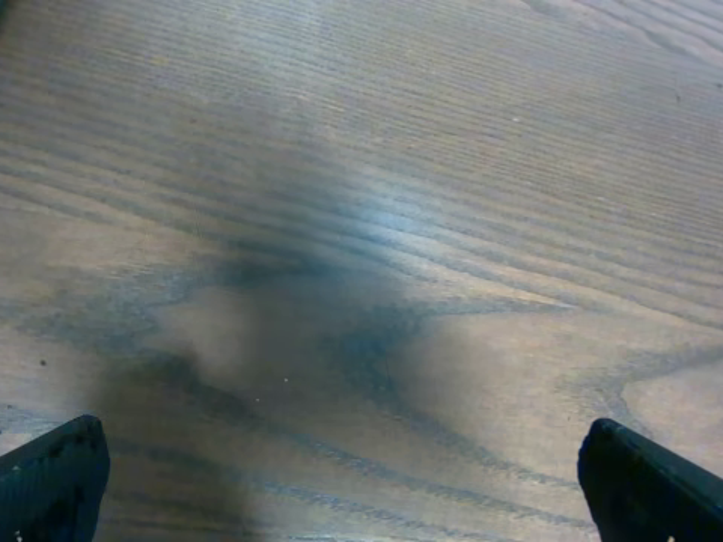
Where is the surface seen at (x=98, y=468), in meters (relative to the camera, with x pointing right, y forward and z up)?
(-0.051, 0.091, -0.038)

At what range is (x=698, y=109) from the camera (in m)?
0.29

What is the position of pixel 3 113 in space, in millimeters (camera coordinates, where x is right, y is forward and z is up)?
(-138, 180, 61)

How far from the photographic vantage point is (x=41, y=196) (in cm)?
17.5

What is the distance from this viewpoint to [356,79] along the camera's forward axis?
0.23 meters

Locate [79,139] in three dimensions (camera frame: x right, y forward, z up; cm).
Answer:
(-11.1, 18.5, 5.2)

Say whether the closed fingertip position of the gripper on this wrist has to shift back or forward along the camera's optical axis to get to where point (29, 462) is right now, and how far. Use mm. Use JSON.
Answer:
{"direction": "back", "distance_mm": 24}

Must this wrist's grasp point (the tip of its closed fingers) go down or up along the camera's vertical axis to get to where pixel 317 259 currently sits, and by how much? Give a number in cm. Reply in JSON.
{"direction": "up", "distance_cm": 3.8}

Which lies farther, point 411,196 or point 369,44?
point 369,44

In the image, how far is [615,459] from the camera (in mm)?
85

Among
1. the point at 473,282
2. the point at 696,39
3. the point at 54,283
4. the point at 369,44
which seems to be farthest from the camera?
the point at 696,39

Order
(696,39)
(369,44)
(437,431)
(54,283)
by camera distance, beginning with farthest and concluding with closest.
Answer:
1. (696,39)
2. (369,44)
3. (437,431)
4. (54,283)

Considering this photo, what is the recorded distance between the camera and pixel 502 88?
0.26m

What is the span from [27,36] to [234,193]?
4.23 inches

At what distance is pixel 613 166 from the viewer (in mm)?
259

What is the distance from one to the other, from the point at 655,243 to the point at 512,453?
13.5 cm

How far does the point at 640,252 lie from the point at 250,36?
214mm

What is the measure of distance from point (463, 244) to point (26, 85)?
0.19m

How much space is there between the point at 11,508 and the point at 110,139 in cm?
15.7

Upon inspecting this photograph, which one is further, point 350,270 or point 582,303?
point 582,303

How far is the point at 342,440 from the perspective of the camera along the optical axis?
178mm

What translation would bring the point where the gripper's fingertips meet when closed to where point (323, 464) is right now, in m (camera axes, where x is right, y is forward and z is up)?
(-0.009, 0.079, -0.035)

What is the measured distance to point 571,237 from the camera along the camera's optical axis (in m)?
0.24

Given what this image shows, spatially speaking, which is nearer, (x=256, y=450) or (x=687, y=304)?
(x=256, y=450)

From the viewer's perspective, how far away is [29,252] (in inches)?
6.60

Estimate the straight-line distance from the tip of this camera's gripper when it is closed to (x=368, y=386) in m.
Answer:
0.09

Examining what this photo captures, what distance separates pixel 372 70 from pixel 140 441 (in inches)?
7.47
